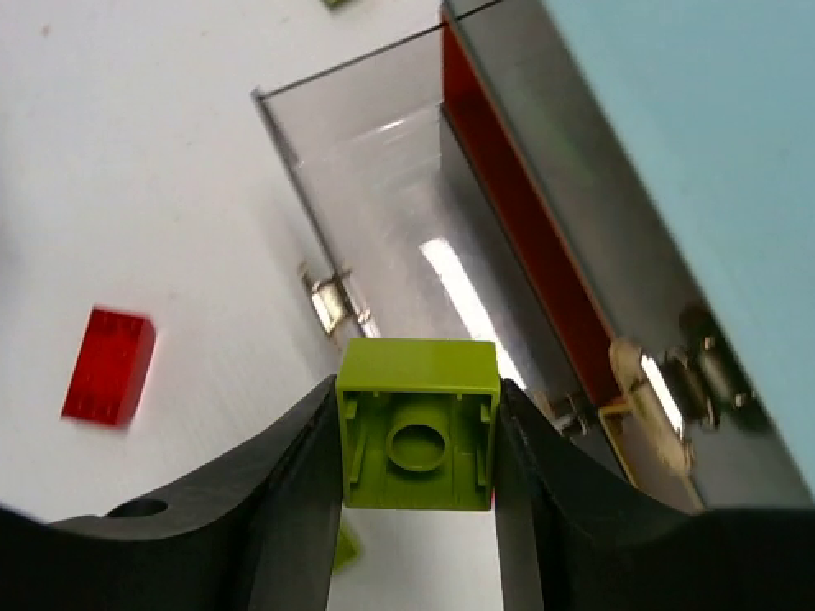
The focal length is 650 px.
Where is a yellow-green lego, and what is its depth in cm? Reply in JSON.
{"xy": [418, 398], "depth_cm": 13.8}
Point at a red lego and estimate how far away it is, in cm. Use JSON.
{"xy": [110, 370], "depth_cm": 35.0}
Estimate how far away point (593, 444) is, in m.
0.312
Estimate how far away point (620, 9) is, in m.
0.154
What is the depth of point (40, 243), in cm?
38.3
